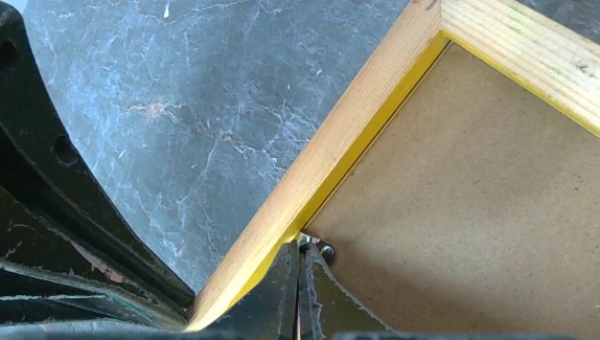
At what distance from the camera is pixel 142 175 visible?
0.822ft

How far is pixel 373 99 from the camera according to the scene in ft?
0.466

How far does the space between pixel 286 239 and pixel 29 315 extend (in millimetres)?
92

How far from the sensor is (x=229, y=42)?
222 millimetres

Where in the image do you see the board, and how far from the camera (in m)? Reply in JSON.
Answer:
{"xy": [543, 263], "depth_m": 0.110}

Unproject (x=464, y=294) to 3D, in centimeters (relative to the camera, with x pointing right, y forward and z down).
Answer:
(4.5, 12.0, 3.4)

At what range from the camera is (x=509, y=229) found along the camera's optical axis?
11.7cm

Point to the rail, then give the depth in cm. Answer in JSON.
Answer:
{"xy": [344, 137], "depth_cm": 14.6}

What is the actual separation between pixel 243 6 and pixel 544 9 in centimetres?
13.6

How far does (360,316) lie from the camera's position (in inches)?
3.29

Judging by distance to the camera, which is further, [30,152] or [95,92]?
[95,92]

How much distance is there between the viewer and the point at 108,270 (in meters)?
0.142

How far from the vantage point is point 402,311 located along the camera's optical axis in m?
0.130

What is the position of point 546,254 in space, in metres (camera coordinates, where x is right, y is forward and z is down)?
(0.061, 0.110, 0.021)

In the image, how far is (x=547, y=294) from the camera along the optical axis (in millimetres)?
108

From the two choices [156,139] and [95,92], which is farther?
[95,92]

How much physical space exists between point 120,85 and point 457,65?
0.219m

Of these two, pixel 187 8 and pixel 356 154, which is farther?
pixel 187 8

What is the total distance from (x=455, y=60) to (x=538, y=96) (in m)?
0.029
